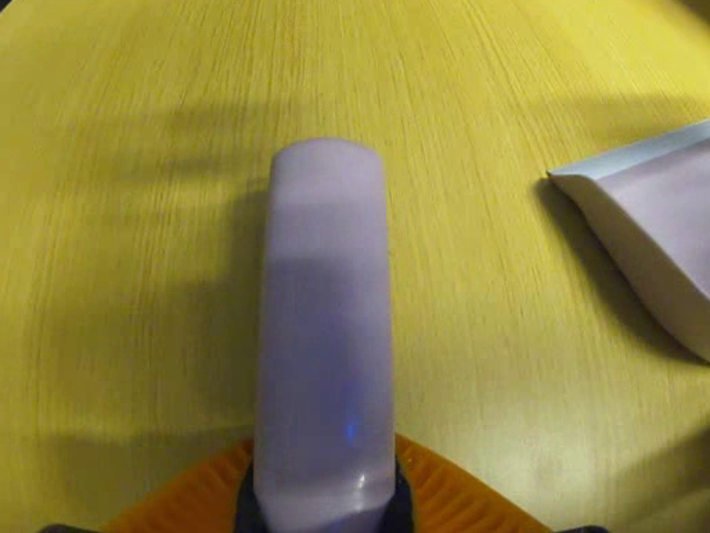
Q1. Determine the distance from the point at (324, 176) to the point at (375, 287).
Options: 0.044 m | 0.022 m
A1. 0.044 m

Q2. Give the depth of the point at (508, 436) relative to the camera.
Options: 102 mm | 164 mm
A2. 164 mm

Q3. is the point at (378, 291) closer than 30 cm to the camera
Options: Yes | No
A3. Yes

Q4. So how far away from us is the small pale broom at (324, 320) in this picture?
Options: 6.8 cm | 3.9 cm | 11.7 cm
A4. 11.7 cm

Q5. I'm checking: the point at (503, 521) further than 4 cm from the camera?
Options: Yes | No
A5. Yes

